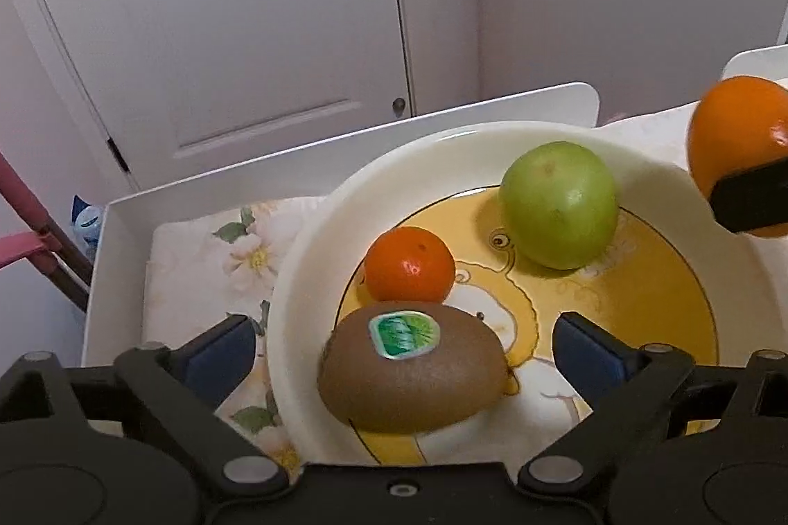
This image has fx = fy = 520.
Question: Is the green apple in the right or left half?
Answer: right

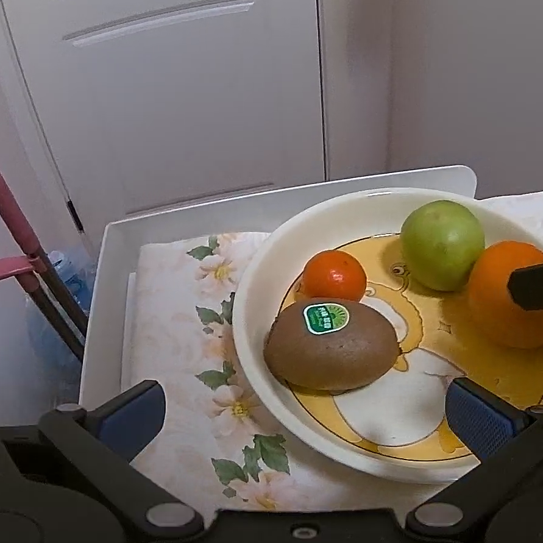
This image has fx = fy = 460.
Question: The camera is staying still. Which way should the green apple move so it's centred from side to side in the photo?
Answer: left

